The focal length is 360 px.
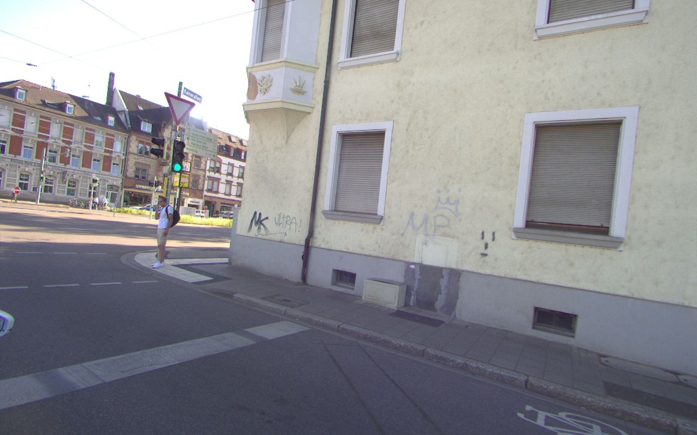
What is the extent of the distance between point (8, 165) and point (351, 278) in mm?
54265

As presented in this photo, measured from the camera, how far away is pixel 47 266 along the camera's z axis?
7.32m

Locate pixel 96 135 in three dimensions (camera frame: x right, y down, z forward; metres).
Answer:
(-35.69, -12.54, 50.44)

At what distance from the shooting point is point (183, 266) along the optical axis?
917cm

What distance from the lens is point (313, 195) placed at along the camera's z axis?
27.1 ft

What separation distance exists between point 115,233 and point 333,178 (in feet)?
42.4

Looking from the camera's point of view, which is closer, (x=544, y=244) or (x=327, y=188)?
(x=544, y=244)

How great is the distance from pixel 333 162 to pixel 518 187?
154 inches

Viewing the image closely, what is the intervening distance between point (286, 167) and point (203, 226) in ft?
81.1

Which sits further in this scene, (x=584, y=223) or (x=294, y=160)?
(x=294, y=160)

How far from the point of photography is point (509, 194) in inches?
245

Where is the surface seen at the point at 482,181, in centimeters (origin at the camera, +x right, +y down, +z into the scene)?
(239, -79, 645)

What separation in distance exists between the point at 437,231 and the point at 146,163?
60.9 meters

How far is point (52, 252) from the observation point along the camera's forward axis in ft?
29.8

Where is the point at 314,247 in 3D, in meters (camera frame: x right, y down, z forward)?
(-0.83, 0.45, 8.27)

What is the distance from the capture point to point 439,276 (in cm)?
669

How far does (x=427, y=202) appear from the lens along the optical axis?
6989 mm

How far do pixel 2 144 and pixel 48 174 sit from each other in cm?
518

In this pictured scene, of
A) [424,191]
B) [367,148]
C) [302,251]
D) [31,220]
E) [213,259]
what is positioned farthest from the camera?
[31,220]

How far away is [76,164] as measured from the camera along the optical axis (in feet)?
169

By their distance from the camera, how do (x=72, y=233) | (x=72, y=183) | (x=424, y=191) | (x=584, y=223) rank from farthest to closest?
(x=72, y=183)
(x=72, y=233)
(x=424, y=191)
(x=584, y=223)

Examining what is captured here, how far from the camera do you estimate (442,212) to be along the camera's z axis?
6824 millimetres

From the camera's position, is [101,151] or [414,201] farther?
[101,151]
